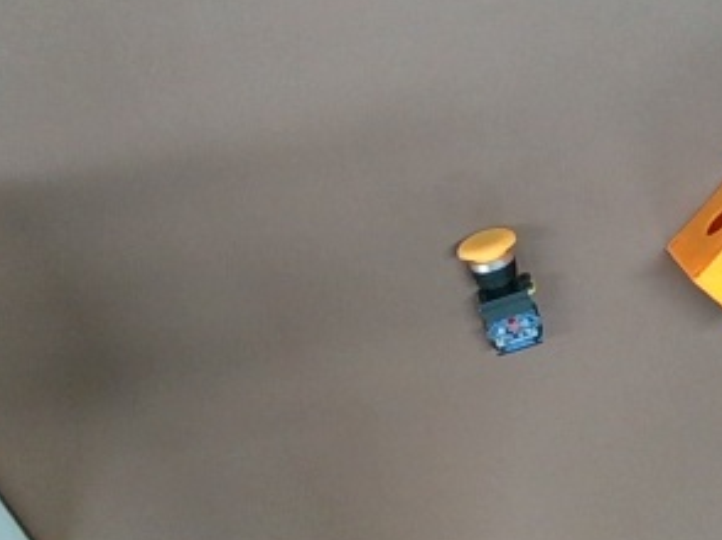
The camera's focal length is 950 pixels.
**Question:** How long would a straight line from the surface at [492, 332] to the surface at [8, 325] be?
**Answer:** 0.333 metres

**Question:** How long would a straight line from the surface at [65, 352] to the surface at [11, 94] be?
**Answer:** 0.178 metres

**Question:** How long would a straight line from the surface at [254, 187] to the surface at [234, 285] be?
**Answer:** 0.070 metres

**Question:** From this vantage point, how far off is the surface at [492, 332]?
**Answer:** 0.615 metres

